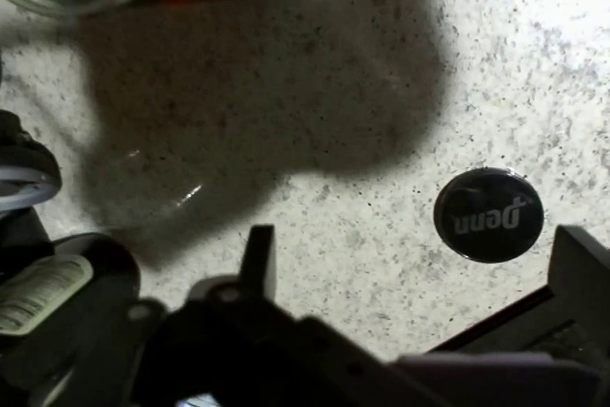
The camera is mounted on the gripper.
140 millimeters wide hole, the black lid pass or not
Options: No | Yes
Yes

